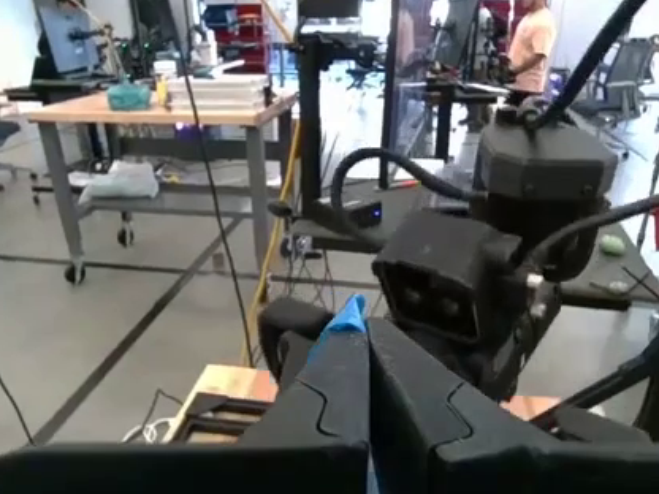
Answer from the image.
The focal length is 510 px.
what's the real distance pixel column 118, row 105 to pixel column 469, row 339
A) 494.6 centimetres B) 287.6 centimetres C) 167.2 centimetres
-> B
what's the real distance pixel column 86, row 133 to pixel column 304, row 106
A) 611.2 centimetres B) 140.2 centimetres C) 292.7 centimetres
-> C
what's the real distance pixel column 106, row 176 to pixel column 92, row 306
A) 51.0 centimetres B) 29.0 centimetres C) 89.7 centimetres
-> C
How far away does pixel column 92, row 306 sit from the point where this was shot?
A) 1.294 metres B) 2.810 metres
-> B
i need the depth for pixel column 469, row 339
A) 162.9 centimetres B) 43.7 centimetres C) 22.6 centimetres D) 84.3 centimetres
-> C
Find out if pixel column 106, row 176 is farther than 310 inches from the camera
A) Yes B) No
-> B
